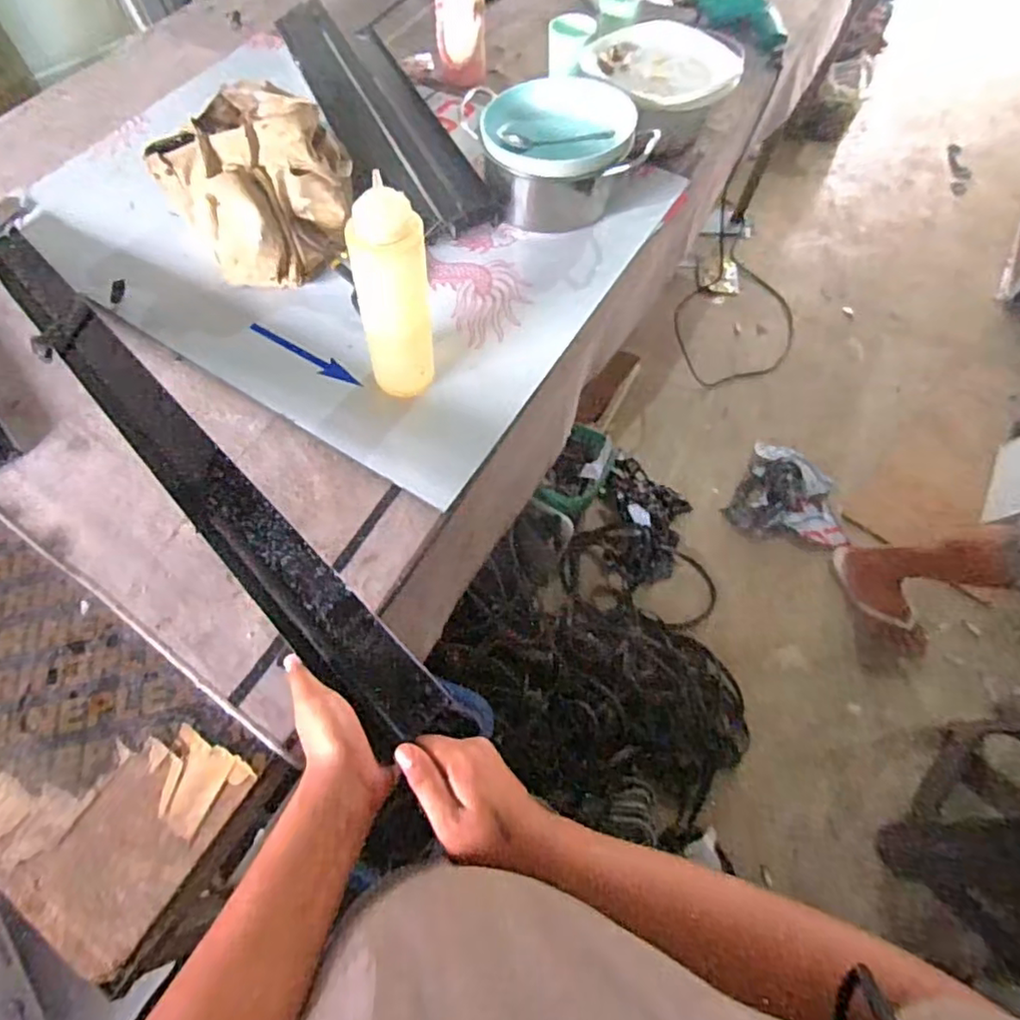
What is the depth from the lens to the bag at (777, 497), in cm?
158.2
